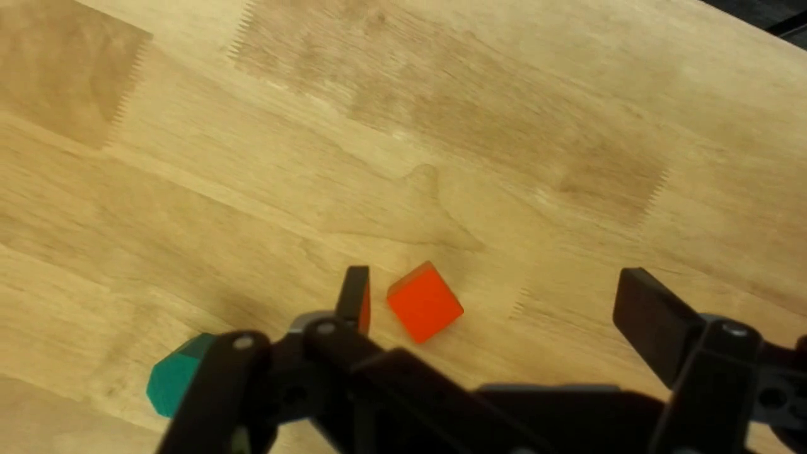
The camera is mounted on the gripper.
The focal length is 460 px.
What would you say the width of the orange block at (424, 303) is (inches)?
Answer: around 1.3 inches
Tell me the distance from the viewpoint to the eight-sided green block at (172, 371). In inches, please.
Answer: around 9.9 inches
